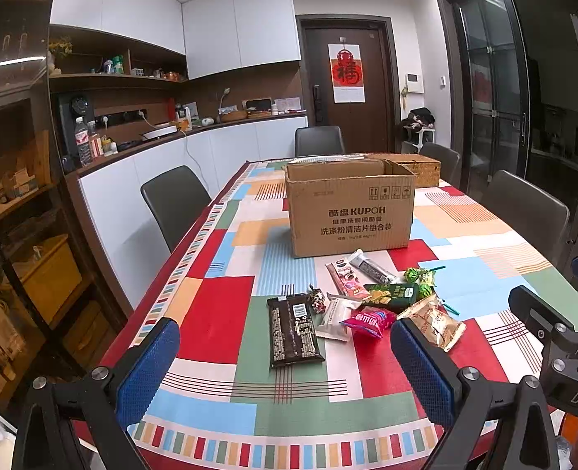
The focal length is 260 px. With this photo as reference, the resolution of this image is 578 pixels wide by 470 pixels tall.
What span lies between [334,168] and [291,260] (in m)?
0.224

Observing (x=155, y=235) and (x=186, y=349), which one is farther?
(x=155, y=235)

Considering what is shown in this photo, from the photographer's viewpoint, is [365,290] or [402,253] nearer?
[365,290]

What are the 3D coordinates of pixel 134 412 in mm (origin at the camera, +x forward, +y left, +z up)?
(58, 52, -59)

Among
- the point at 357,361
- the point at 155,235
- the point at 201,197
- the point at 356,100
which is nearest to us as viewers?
the point at 357,361

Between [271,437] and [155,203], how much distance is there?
926 mm

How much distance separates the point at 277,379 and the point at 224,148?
7.336 feet

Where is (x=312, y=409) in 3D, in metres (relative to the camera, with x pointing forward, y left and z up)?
(0.222, -0.026, -0.183)

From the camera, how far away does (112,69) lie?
42.12 inches

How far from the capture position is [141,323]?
0.353 m

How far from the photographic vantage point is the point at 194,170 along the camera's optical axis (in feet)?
5.930

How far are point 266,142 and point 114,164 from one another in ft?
4.783

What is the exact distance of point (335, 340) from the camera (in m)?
0.306

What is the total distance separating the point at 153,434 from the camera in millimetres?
188

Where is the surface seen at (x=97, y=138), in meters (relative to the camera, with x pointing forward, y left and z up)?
(0.859, 0.868, 0.457)

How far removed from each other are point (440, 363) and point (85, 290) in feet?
4.445

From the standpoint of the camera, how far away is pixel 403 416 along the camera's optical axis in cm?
19.4

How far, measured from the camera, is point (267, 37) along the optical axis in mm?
1710

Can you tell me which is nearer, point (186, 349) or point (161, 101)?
point (186, 349)

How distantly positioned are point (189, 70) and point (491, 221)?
2.439 meters

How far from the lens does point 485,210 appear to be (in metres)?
0.596

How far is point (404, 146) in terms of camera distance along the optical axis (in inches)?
93.09

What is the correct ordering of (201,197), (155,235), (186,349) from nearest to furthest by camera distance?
(186,349) → (201,197) → (155,235)
